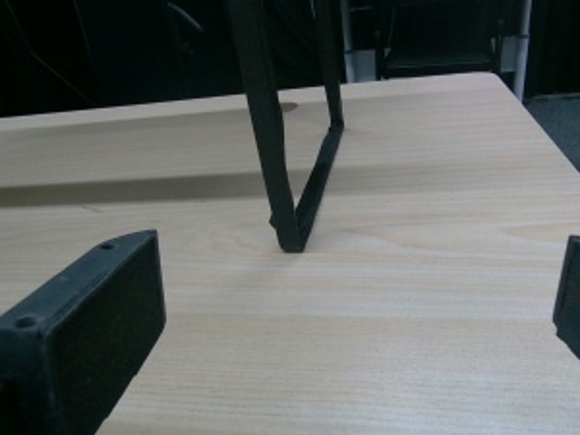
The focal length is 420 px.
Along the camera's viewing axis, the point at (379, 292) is 8 inches out.
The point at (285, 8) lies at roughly 84 inches from the camera.
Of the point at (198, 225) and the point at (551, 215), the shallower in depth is the point at (551, 215).
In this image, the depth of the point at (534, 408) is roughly 5 inches.
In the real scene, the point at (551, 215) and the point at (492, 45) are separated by 64 inches, point to point.
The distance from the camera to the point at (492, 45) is 62 inches.
